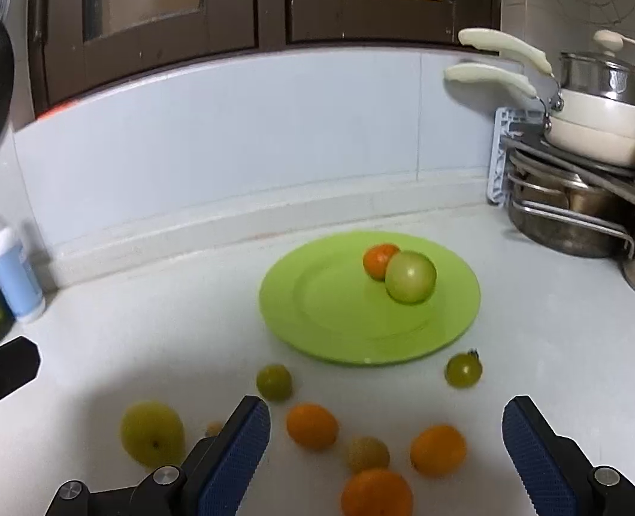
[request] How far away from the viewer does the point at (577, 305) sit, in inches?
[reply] 12.9 in
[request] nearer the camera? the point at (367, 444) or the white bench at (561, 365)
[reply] the point at (367, 444)
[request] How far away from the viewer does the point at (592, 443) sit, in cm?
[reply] 18.9 cm
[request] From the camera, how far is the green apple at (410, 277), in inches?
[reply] 13.1 in
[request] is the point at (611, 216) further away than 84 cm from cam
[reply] no
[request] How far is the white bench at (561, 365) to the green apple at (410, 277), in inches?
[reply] 6.4 in
